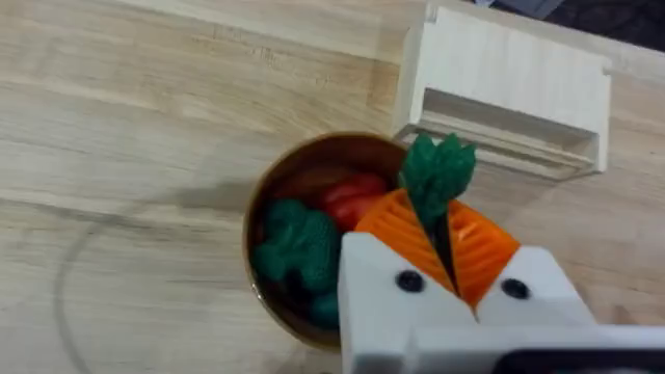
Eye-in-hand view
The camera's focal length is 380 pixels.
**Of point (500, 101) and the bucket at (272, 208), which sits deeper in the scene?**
Point (500, 101).

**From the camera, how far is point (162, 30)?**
About 332 millimetres.

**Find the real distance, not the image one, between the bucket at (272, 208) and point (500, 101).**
About 216 millimetres.

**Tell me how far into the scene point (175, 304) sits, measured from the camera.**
About 298 millimetres.

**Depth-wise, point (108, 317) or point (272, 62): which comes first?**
Point (108, 317).

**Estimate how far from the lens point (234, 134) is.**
About 328 millimetres.

